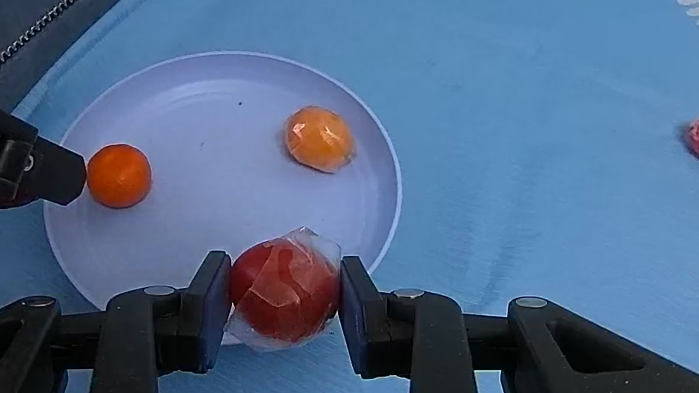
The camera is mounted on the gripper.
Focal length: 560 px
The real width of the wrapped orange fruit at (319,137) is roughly 0.043 m.
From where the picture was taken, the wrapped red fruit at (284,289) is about 0.126 m away.
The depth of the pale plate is 0.362 m.
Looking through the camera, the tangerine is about 0.297 m away.
